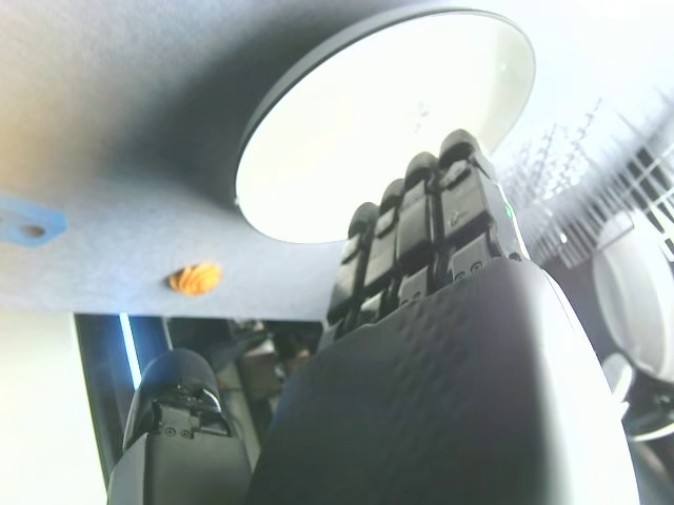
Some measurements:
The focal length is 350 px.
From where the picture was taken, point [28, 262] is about 202 millimetres away.
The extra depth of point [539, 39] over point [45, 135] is 83 millimetres.
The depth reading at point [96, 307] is 285 millimetres.
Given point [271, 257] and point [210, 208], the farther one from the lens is point [271, 257].
